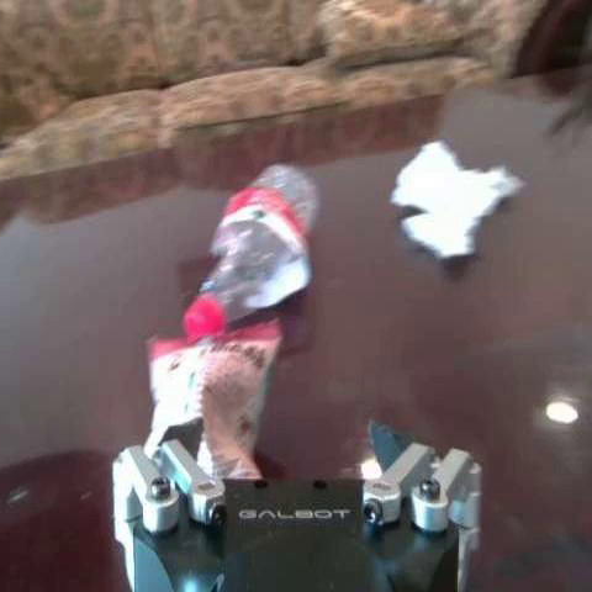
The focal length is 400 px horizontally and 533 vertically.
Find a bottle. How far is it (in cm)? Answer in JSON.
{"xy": [265, 225], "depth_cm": 38.4}
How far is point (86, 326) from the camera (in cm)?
40.5
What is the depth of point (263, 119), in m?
1.17
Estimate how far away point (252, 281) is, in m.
0.38
